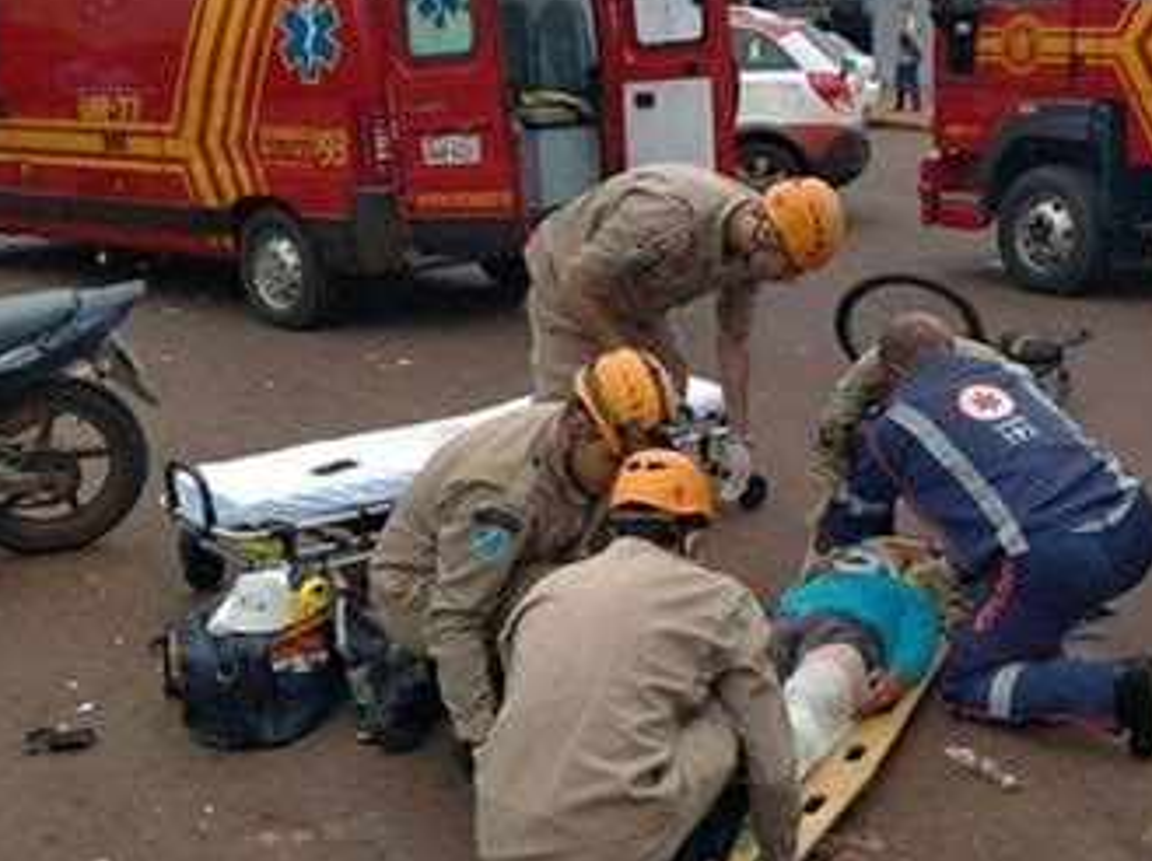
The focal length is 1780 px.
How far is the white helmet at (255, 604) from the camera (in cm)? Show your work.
Opposite edges: (209, 618), (290, 617)
Physical span ≈ 21.9 cm
Apparent span = √((290 − 209)² + (618 − 617)²) = 81 px
Depth = focal length × physical span / apparent span = 1780 × 21.9 / 81 = 481.3 cm
